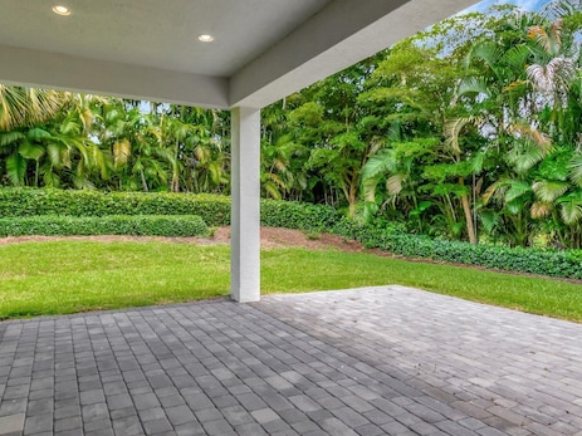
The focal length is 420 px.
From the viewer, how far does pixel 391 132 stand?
11814mm

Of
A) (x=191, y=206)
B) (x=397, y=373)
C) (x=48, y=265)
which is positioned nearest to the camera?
(x=397, y=373)

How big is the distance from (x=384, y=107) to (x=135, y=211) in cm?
766

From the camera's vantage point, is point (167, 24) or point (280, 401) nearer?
point (280, 401)

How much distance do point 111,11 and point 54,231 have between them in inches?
309

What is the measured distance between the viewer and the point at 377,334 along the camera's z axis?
443 centimetres

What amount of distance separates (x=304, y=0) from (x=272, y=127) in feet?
39.3

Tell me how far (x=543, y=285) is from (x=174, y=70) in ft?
22.9

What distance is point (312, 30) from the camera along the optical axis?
148 inches

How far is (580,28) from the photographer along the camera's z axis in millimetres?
8740

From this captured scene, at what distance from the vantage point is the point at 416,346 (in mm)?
4113

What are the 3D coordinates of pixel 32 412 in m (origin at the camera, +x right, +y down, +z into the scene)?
(-1.64, 1.23, 2.50)

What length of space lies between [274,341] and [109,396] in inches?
66.6

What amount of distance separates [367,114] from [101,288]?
951 cm

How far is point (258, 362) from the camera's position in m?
3.49

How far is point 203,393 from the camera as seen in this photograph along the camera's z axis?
9.38ft

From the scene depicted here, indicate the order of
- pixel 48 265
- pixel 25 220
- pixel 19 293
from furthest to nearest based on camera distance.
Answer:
pixel 25 220, pixel 48 265, pixel 19 293

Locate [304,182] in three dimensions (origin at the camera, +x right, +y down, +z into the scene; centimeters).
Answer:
(46, -125, 1504)

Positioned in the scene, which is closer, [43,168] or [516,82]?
[516,82]

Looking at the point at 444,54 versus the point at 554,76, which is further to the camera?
the point at 444,54

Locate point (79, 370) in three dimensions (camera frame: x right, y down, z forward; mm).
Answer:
(-1692, 1218, 3208)

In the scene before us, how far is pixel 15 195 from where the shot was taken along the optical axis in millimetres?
9823

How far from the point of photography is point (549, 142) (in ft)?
29.4
